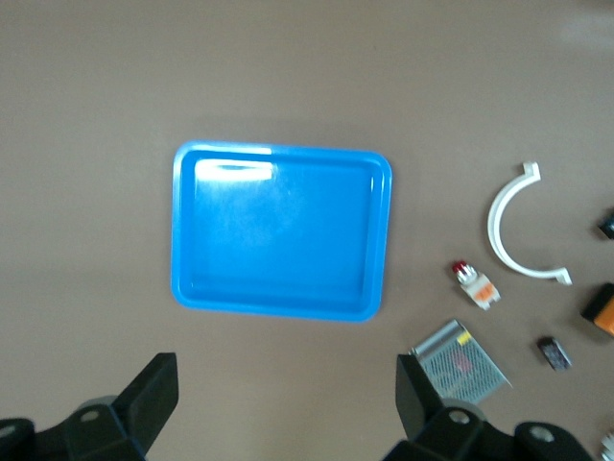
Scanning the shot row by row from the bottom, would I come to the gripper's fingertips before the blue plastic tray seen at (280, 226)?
Yes
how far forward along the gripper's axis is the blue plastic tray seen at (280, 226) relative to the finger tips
17.5 in
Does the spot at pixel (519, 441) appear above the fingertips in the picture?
No
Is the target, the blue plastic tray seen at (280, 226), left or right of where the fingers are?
Left
